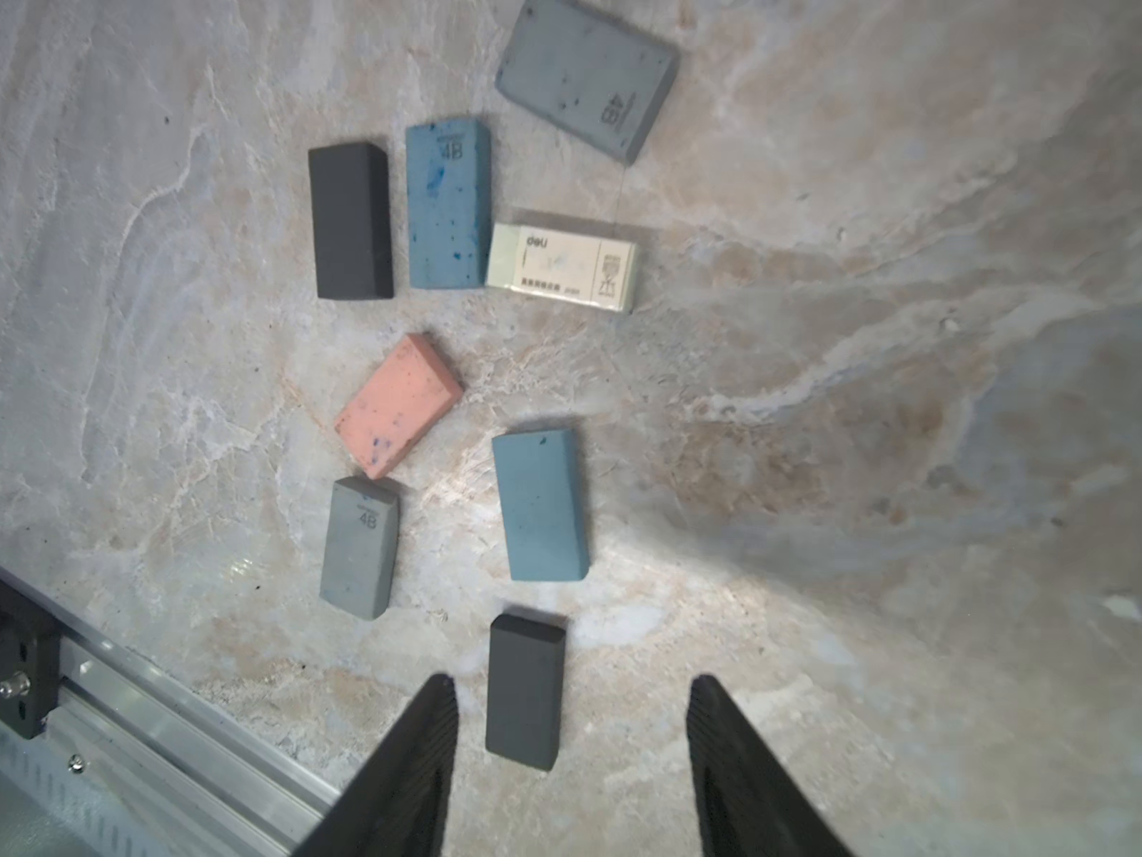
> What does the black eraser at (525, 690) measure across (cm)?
2.6
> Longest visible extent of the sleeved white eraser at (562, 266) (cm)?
4.4
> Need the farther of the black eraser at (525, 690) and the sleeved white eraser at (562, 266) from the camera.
black eraser
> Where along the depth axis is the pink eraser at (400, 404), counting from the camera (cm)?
16.0
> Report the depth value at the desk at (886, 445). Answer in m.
0.127
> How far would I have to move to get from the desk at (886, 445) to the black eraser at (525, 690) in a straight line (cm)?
13.0
